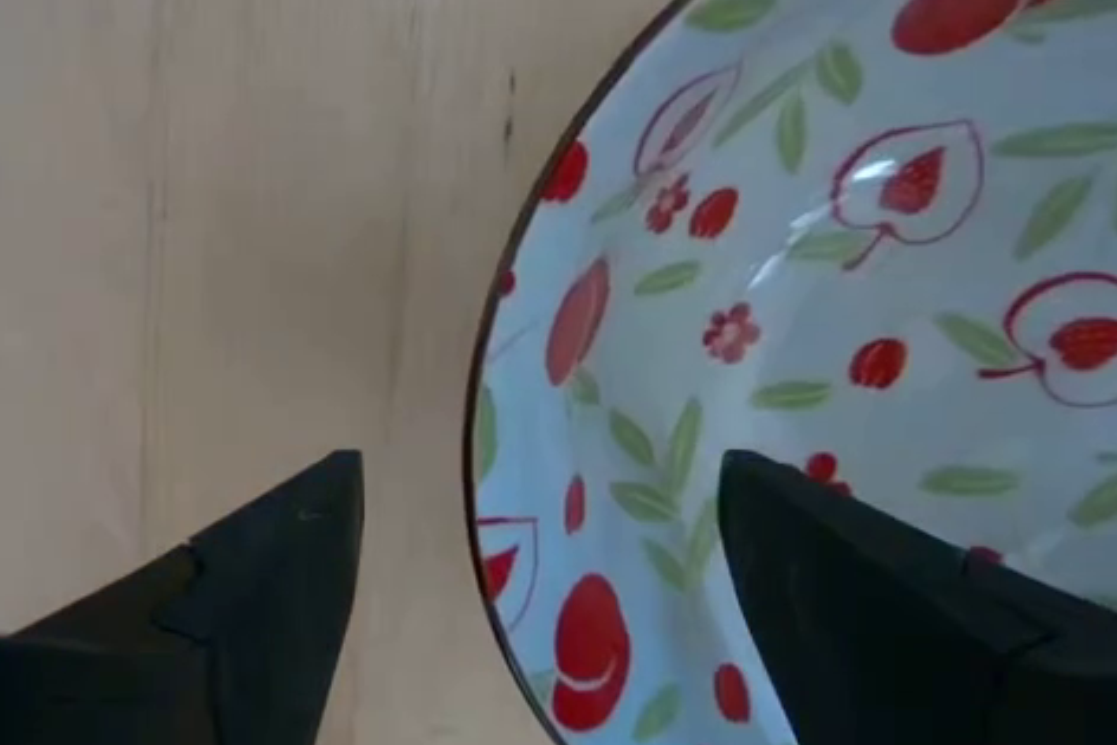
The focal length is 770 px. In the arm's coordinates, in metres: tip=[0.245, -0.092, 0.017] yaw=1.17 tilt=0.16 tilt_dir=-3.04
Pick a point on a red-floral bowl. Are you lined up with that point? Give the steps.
Red-floral bowl: at (841, 320)
Spot straight below the gripper: (516, 422)
Gap right in the image: about 0.054 m
Gap up in the image: about 0.019 m
Image right, in the arm's axes = (cos(yaw), sin(yaw)) = (cos(1.17), sin(1.17)) = (0.390, 0.921)
Image up, in the arm's axes = (-sin(yaw), cos(yaw)) = (-0.921, 0.390)
Move = gap right * image right + gap up * image up = 0.054 * (0.390, 0.921) + 0.019 * (-0.921, 0.390) = (0.004, 0.057) m
Target = tip + move = (0.245, -0.092) + (0.004, 0.057) = (0.249, -0.035) m
Length of the move = sqrt(0.004^2 + 0.057^2) = 0.057 m
Lined up (within 0.02 m)? 0.057 >= 0.02, so no
